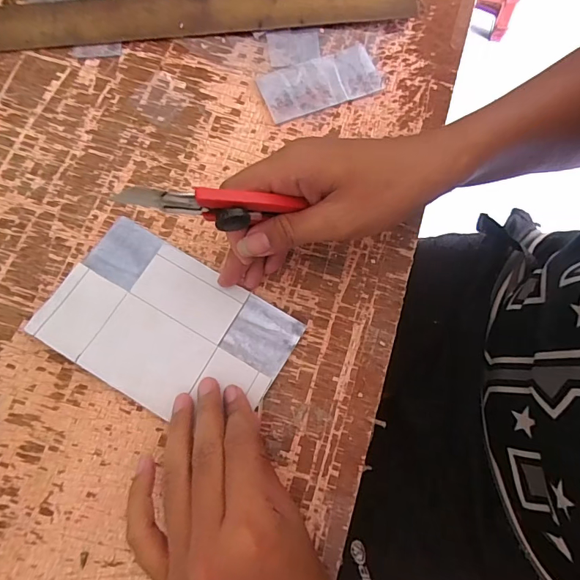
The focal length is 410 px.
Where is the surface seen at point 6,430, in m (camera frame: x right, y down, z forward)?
(-0.194, 0.095, 0.290)

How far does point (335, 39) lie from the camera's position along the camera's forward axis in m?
0.37

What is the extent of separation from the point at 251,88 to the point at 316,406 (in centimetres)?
27.6

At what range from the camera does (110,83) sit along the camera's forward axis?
1.186 ft

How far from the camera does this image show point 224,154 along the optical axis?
0.34 metres

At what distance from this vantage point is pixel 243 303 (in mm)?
309

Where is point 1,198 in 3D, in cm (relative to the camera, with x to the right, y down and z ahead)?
(-23.6, -7.5, 33.5)

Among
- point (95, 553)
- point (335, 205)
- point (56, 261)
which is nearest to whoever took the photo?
point (335, 205)

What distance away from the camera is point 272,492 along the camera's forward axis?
0.823 feet

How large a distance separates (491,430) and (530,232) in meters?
0.24

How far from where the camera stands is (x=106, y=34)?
14.77 inches

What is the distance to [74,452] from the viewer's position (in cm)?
28.7

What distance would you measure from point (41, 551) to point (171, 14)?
0.44 meters

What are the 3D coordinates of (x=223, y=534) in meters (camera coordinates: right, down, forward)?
(-0.032, 0.120, 0.210)

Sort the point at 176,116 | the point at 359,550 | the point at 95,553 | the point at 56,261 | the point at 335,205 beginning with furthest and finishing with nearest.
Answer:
the point at 359,550
the point at 176,116
the point at 56,261
the point at 95,553
the point at 335,205

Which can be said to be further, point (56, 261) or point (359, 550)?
point (359, 550)

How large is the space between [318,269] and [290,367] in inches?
3.05

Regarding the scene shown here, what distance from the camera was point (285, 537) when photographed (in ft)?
0.72

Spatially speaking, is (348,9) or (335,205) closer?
(335,205)

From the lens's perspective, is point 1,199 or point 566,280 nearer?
point 566,280

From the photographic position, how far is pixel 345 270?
0.32m

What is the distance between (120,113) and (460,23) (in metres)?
0.33

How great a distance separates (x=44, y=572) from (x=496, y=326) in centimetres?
40.4
